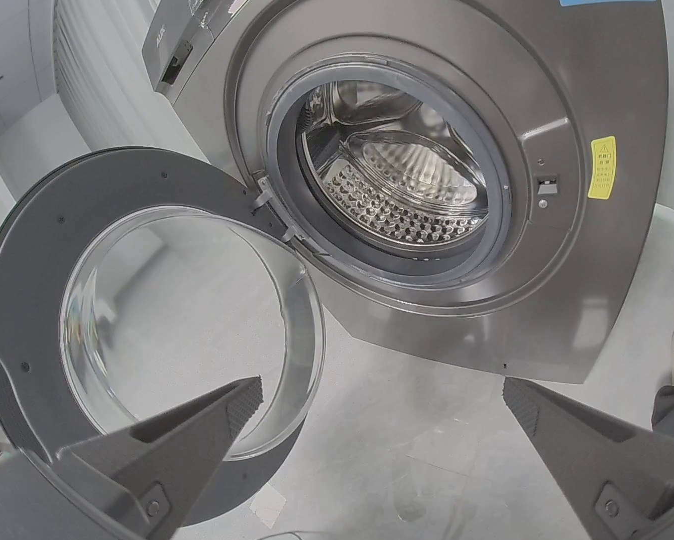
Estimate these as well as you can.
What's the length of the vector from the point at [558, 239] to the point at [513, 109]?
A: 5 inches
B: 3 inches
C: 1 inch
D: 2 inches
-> A
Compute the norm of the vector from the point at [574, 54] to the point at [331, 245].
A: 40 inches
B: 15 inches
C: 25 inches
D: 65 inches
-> B
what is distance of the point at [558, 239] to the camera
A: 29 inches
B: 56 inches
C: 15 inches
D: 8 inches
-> D
